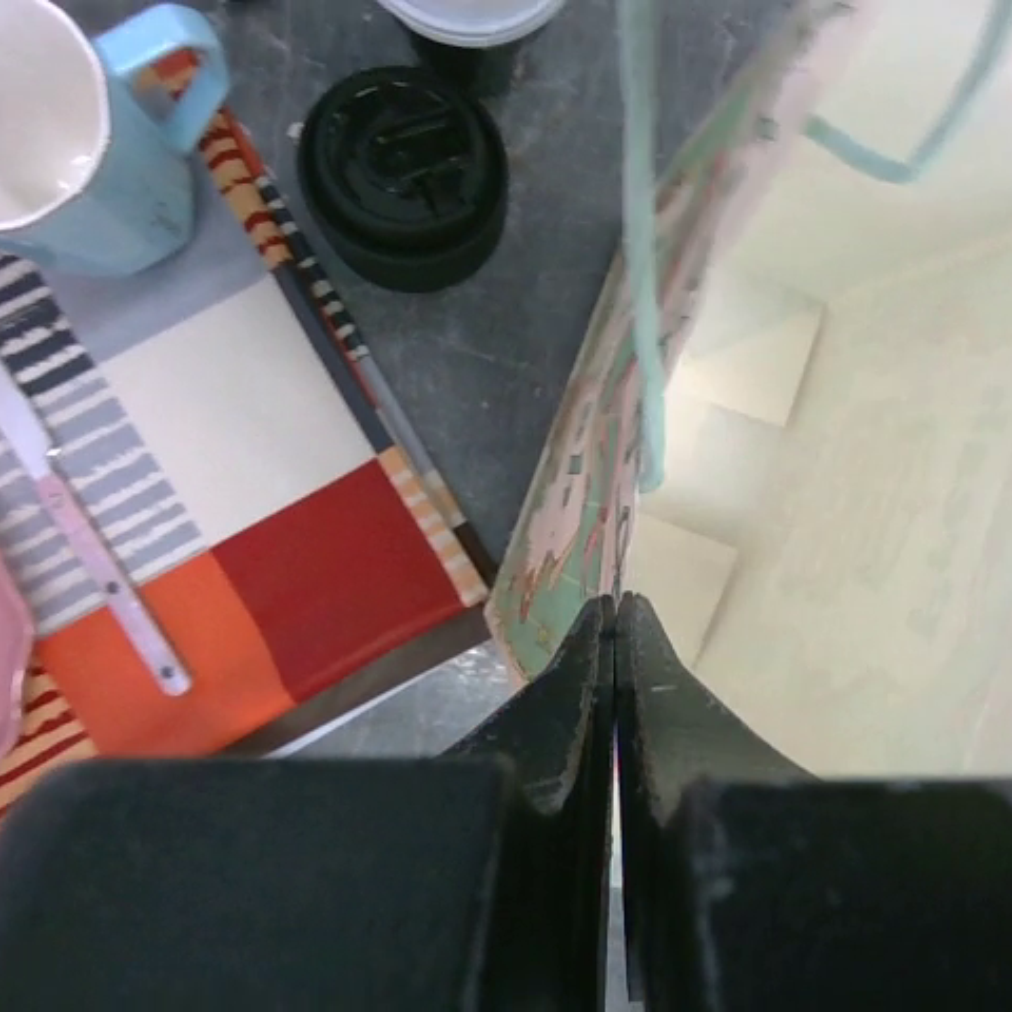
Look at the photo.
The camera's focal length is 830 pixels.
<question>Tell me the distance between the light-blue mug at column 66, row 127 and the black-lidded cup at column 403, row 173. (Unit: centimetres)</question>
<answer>about 12.6 centimetres</answer>
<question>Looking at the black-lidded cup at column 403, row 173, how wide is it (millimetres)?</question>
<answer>about 87 millimetres</answer>
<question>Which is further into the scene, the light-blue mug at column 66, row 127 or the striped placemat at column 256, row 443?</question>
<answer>the striped placemat</answer>
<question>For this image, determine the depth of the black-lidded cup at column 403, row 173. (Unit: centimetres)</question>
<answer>about 34.7 centimetres</answer>
